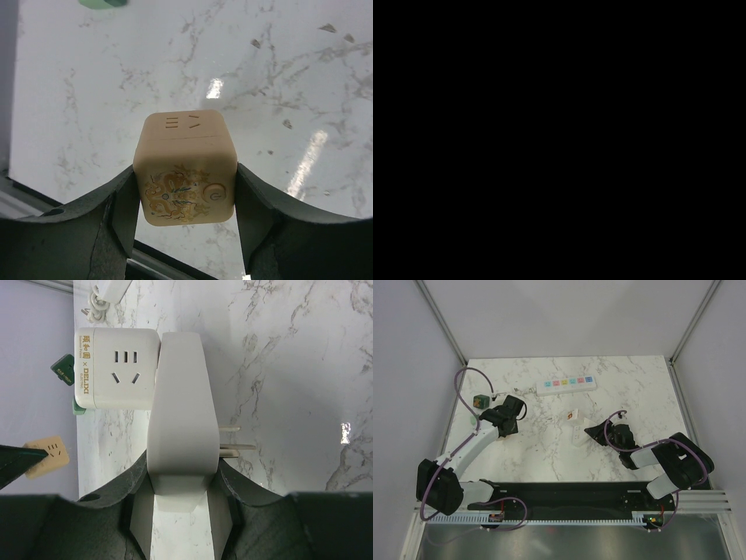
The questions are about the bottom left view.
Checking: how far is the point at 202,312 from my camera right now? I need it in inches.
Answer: 7.7 in
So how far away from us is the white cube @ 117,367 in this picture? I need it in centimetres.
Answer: 15.4 cm
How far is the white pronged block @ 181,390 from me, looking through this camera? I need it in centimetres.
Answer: 11.9 cm
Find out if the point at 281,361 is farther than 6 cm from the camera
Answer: yes
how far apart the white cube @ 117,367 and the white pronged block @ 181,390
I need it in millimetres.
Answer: 59 mm
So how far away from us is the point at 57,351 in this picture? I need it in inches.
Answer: 28.3 in
